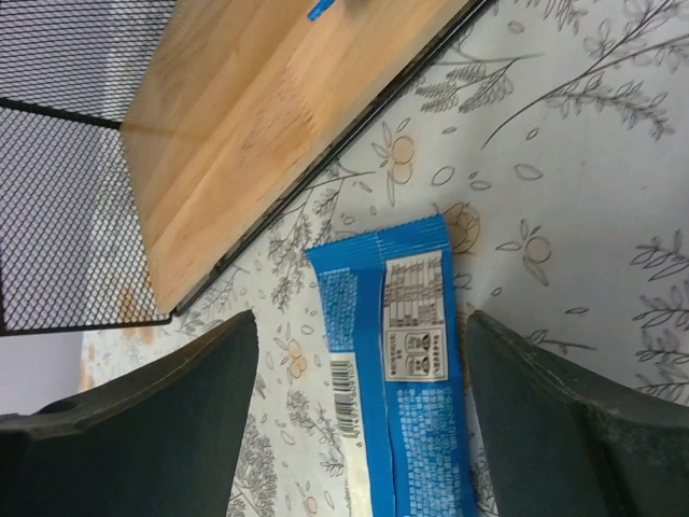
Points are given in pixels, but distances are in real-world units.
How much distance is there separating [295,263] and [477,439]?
0.113 m

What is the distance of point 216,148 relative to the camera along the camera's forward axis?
0.804 feet

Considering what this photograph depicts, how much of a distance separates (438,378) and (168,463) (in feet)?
0.298

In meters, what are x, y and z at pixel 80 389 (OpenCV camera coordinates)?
(-0.285, 0.141, 0.509)

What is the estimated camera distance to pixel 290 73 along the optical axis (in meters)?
0.198

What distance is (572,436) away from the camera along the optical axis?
2.78 inches

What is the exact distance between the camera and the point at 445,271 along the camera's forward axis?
0.497 feet

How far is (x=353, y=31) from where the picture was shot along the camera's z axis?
17.0 centimetres

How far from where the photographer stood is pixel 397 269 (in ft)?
0.526

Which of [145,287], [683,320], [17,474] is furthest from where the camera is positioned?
[145,287]

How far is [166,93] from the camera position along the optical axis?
0.291 m

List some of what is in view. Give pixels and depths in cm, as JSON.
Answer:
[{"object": "blue candy bag", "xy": [403, 377], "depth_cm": 15.7}, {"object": "shelf", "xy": [269, 120], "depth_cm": 21.0}]

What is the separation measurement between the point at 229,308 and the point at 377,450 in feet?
0.443

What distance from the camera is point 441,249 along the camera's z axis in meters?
0.152

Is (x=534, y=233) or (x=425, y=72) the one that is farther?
(x=425, y=72)

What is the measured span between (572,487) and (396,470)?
0.097m

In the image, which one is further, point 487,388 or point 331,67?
point 331,67

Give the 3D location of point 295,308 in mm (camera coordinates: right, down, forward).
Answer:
(-23, 24, 222)
